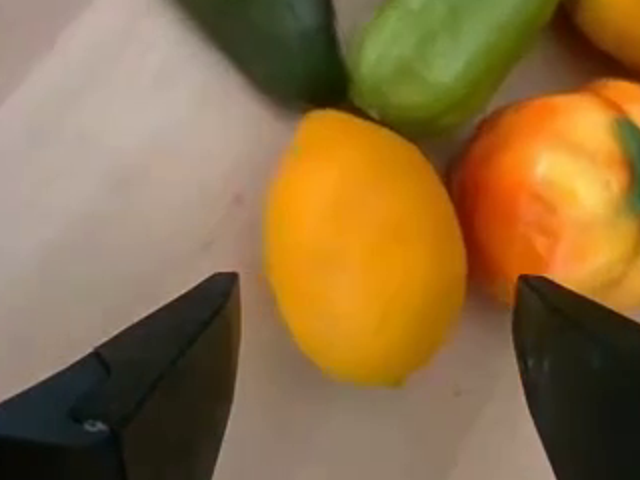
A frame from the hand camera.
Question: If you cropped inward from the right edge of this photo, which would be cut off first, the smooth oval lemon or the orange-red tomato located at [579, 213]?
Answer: the orange-red tomato

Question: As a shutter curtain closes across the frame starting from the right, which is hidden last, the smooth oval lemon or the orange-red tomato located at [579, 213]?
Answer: the smooth oval lemon

